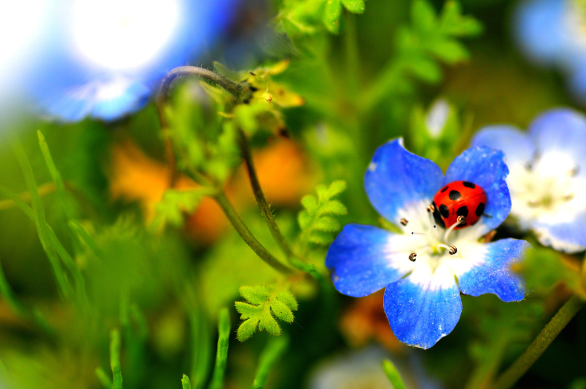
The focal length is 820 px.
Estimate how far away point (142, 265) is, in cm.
11.3
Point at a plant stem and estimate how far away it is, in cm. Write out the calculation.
Position in the image: (261, 196)
Edges: (239, 129), (288, 258)
Size in the image = sqrt((288 - 239)^2 + (258 - 129)^2) = 138 px
Real size ≈ 1.6 cm
Distance = focal length * real size / size in the image = 820 * 1.6 / 138 = 9.5 cm
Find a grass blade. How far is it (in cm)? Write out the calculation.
Position in the image: (41, 219)
Edges: (15, 138), (67, 297)
Size in the image = sqrt((67 - 15)^2 + (297 - 138)^2) = 167 px
Real size ≈ 2.0 cm
Distance = focal length * real size / size in the image = 820 * 2.0 / 167 = 9.8 cm
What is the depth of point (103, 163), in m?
0.130
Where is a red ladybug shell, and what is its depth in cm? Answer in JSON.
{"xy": [459, 203], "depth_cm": 9.2}
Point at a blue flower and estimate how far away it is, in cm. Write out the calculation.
Position in the image: (433, 264)
Edges: (392, 330), (468, 149)
Size in the image = sqrt((468 - 392)^2 + (330 - 149)^2) = 196 px
Real size ≈ 2.3 cm
Distance = focal length * real size / size in the image = 820 * 2.3 / 196 = 9.6 cm
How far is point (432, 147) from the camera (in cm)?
10.9
